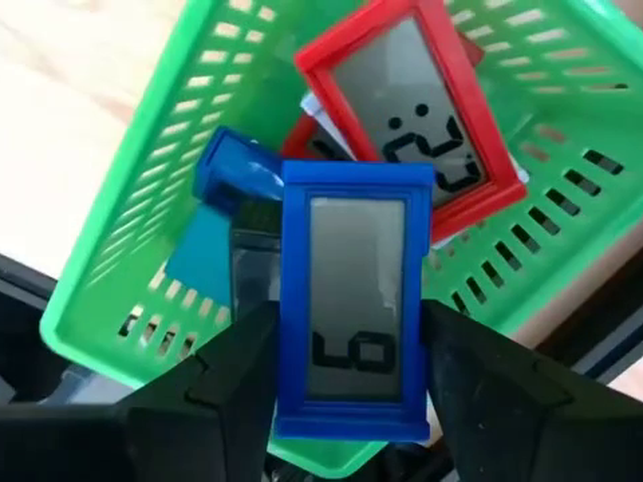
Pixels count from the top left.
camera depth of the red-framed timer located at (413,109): 11.2 centimetres
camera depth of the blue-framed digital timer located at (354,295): 10.2 centimetres
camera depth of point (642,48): 8.9 centimetres
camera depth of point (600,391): 6.3 centimetres
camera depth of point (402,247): 10.1 centimetres
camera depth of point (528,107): 14.7 centimetres
